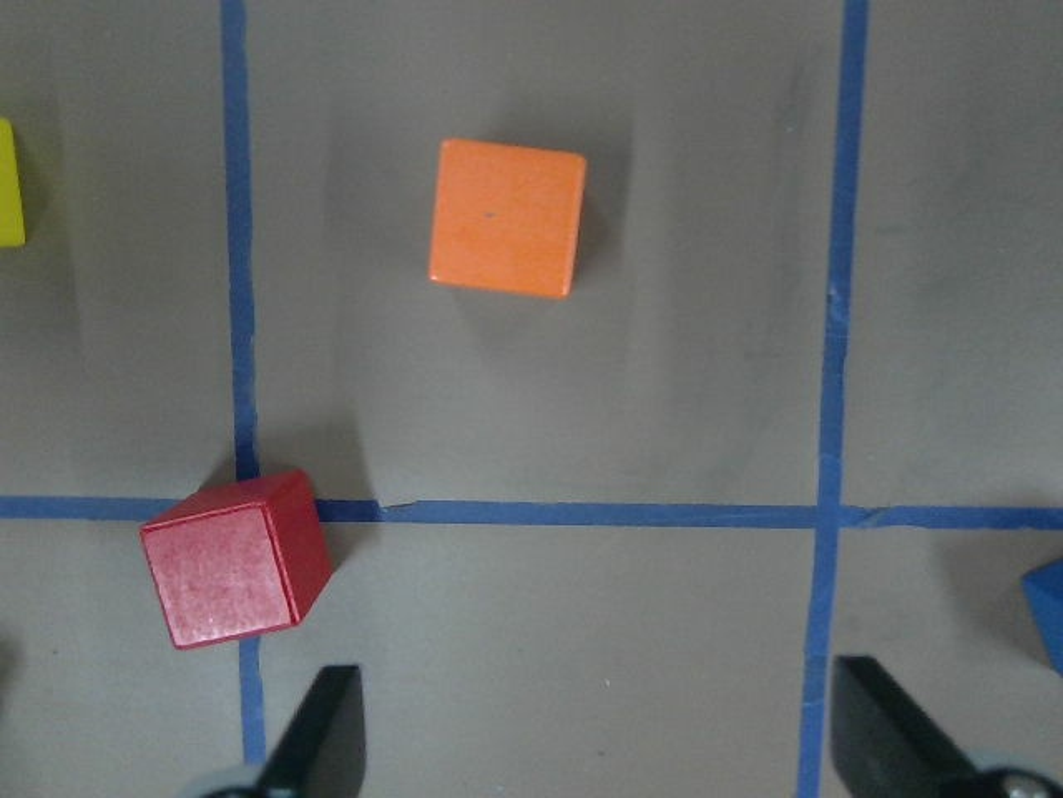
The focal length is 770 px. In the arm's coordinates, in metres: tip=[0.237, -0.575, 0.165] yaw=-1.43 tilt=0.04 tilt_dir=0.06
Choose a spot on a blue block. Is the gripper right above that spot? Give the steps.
Blue block: at (1038, 591)
Spot straight below the gripper: (563, 506)
Gap right in the image ≈ 0.197 m
Gap up in the image ≈ -0.039 m
Image right, in the arm's axes = (cos(yaw), sin(yaw)) = (cos(-1.43), sin(-1.43)) = (0.140, -0.990)
Image up, in the arm's axes = (-sin(yaw), cos(yaw)) = (0.990, 0.140)
Move = gap right × image right + gap up × image up = 0.197 × (0.140, -0.990) + (-0.039) × (0.990, 0.140) = (-0.011, -0.200) m
New position = tip + move = (0.237, -0.575) + (-0.011, -0.200) = (0.226, -0.775) m
Length of the move = √((-0.011)² + (-0.200)²) = 0.200 m
Lined up (within 0.02 m)? 0.200 ≥ 0.02, so no
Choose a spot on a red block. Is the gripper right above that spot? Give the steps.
Red block: at (238, 556)
Spot straight below the gripper: (563, 506)
Gap right in the image ≈ -0.119 m
Gap up in the image ≈ -0.005 m
Image right, in the arm's axes = (cos(yaw), sin(yaw)) = (cos(-1.43), sin(-1.43)) = (0.140, -0.990)
Image up, in the arm's axes = (-sin(yaw), cos(yaw)) = (0.990, 0.140)
Move = gap right × image right + gap up × image up = -0.119 × (0.140, -0.990) + (-0.005) × (0.990, 0.140) = (-0.022, 0.117) m
New position = tip + move = (0.237, -0.575) + (-0.022, 0.117) = (0.215, -0.458) m
Length of the move = √((-0.022)² + 0.117²) = 0.119 m
Lined up (within 0.02 m)? 0.119 ≥ 0.02, so no
